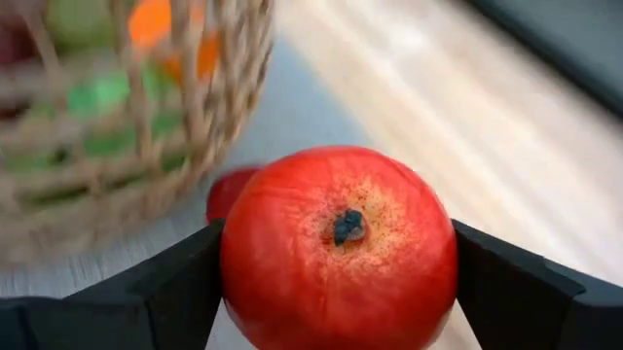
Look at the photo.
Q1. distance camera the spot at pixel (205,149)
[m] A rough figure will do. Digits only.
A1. 0.16

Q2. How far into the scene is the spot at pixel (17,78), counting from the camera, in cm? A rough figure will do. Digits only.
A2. 10

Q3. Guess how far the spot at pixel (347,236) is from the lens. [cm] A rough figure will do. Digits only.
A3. 8

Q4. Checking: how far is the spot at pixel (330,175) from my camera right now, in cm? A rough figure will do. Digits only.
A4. 9

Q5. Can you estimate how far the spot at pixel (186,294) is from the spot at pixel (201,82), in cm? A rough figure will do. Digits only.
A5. 9

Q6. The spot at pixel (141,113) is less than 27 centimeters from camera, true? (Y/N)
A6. Y

